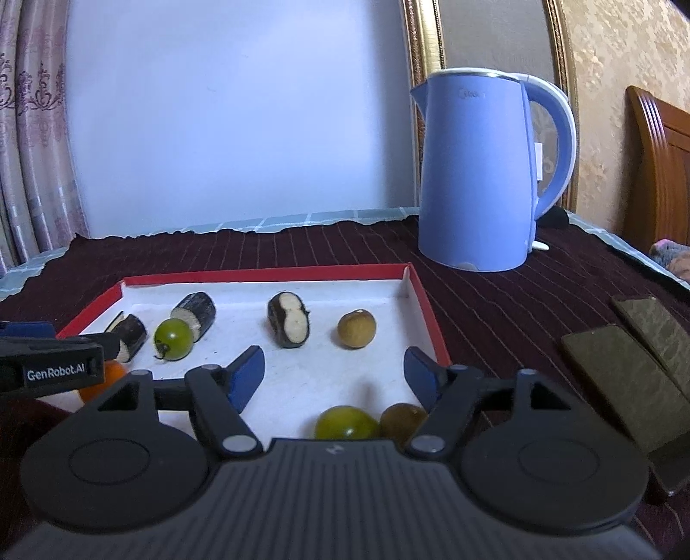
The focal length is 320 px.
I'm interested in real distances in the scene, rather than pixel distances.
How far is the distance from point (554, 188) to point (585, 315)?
0.16 metres

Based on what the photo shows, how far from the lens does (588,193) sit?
62.7 centimetres

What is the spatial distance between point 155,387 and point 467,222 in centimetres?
33.4

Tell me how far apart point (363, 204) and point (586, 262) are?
585mm

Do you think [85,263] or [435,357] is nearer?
[435,357]

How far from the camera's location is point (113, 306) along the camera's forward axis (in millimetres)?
289

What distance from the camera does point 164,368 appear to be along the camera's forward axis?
0.22m

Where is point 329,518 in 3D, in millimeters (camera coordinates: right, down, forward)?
(-1, 37, 39)

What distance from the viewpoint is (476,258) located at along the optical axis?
337 mm

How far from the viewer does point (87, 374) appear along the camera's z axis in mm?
128

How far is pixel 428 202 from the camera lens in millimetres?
373

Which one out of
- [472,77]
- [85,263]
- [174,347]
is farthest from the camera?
[85,263]

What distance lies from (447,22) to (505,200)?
1.694 feet

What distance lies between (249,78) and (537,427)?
0.90 m

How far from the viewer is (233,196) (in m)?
0.86

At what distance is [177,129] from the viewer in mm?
791

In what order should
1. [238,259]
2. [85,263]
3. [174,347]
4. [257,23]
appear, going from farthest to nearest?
[257,23] > [85,263] > [238,259] > [174,347]

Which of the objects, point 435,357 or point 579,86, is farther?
point 579,86

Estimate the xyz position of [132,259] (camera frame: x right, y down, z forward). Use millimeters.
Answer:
(-342, -25, 466)

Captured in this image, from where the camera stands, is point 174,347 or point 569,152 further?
point 569,152

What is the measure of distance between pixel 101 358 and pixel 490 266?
0.37 m

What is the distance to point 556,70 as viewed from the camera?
0.49 m

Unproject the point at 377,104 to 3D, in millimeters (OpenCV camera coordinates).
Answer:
(106, -417, 705)
